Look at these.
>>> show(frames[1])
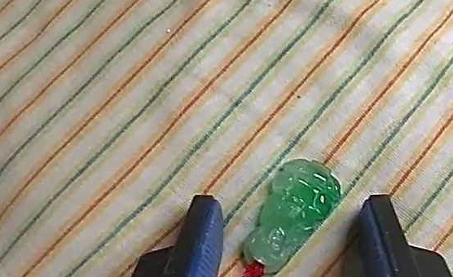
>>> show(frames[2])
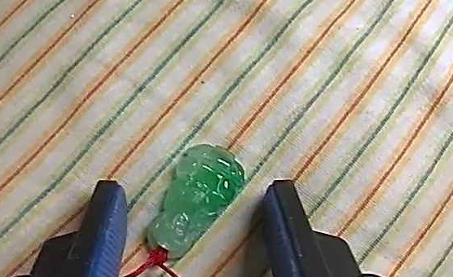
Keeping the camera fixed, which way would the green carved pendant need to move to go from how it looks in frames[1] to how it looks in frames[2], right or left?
left
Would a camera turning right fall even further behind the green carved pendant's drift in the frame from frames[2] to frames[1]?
no
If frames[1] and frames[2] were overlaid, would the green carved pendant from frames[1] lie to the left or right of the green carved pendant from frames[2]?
right
